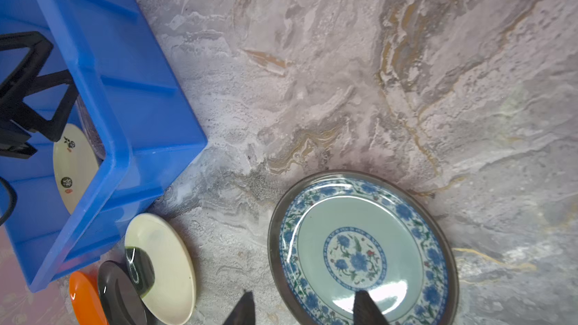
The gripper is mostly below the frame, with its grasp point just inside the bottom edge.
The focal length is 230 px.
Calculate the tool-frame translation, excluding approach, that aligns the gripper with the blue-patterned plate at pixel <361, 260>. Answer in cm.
5.0 cm to the right / 6.3 cm down.
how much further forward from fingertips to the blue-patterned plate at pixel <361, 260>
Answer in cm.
8.4 cm.
